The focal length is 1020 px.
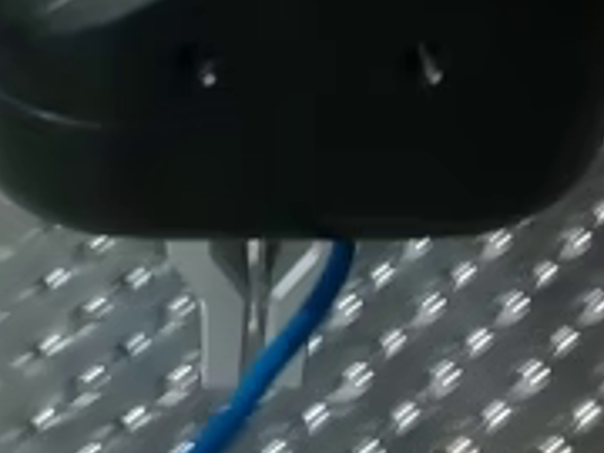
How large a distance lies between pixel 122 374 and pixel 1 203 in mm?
63

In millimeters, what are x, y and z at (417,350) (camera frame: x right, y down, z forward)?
(27, 29, 241)

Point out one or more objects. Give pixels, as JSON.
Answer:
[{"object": "blue cable", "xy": [213, 431]}]

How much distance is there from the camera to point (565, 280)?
25.9 cm

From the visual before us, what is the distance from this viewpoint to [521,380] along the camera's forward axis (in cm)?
23.8

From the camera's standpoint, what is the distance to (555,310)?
25.3 cm

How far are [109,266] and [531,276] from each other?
0.341ft

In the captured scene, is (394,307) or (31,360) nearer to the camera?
(31,360)

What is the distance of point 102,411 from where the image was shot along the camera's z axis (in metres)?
0.22

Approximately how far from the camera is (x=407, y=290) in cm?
25.3

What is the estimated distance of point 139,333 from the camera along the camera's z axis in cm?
23.5

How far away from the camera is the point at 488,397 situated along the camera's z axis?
0.768ft

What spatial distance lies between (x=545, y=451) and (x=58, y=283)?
0.12 m

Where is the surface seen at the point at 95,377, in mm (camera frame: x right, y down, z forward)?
(-47, 34, 226)

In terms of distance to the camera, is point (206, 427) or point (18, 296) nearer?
point (206, 427)

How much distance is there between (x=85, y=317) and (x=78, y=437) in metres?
0.03

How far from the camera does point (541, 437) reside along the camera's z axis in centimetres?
22.9
